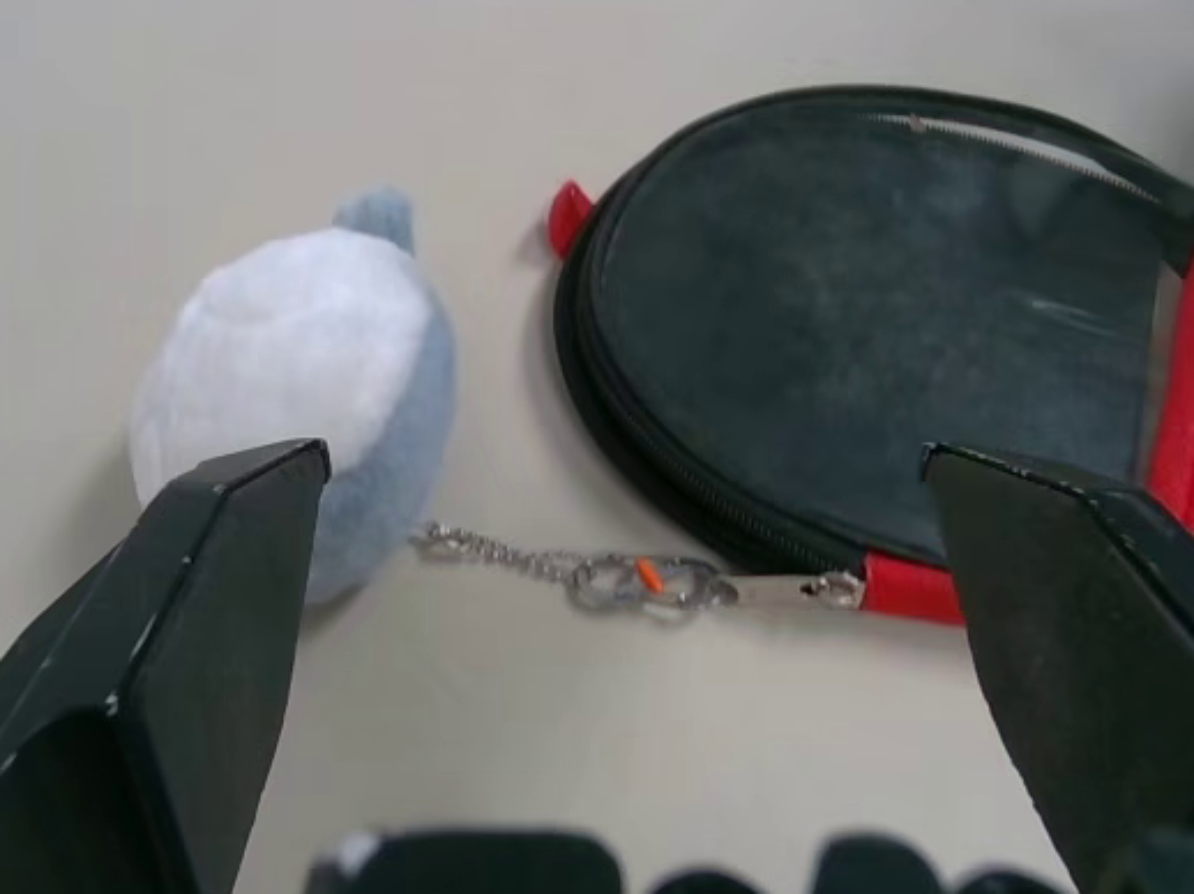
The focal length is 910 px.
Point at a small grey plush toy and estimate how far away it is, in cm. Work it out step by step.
Location: (314, 337)
Opposite edges: (190, 297), (441, 451)
Size in the image = sqrt((441 - 190)^2 + (451 - 297)^2) = 294 px
Actual size ≈ 6.3 cm
Depth = focal length * actual size / size in the image = 910 * 6.3 / 294 = 19.5 cm
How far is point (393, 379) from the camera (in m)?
0.177
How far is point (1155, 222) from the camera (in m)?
0.262
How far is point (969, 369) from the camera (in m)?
0.232
